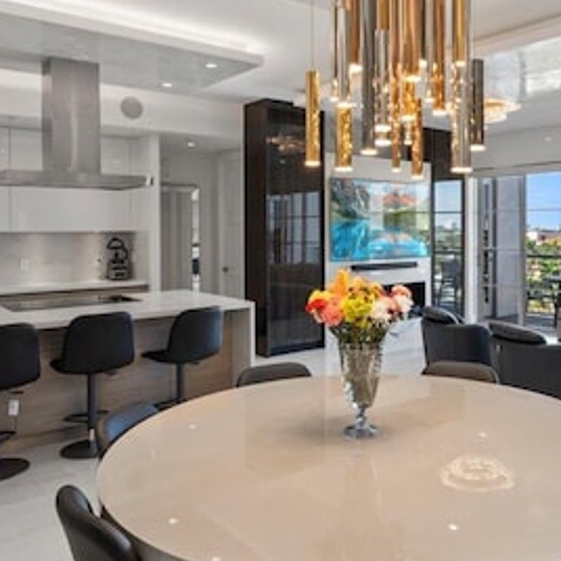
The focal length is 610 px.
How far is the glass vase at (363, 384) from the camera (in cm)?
219.9
